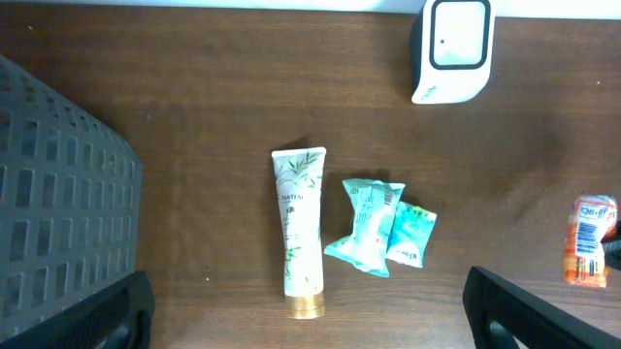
You're looking through the wrist camera. How would you move to aim straight at the gold cap @ (305, 306) (cm)? Roughly is fine. Number only. Positive means left and up. -> (1, -24)
In a straight line, how far is the teal pouch @ (359, 248) from the fingertips (cm)? Roughly is fine. Number only. -> 30
find the forward offset of the gold cap @ (305, 306) from the fingertips along the tool axis
(in cm) Roughly is fine. Number only. -> 20
